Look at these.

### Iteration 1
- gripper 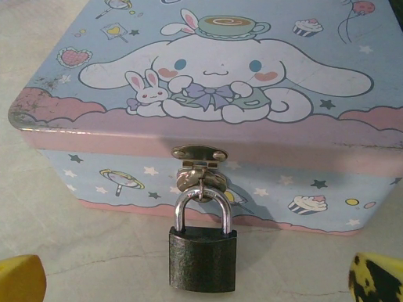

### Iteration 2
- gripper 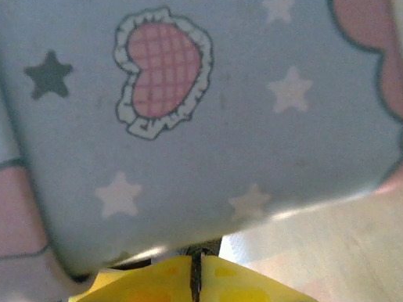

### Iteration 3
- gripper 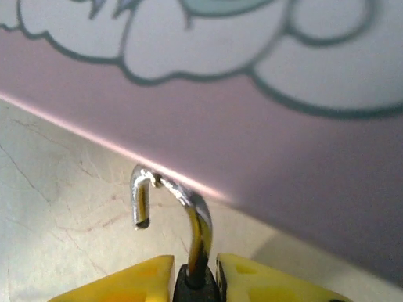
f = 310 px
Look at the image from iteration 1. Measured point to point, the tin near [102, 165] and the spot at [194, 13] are 3.9 in apart.
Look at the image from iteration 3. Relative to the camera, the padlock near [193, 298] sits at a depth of 2.9 in.
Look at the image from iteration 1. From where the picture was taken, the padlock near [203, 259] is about 5.5 in away.
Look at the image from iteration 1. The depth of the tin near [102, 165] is 5.6 in.
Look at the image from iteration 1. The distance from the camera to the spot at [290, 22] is 6.3 in.
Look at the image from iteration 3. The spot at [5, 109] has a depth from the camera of 6.5 in.
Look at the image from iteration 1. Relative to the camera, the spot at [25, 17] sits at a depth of 13.9 in.
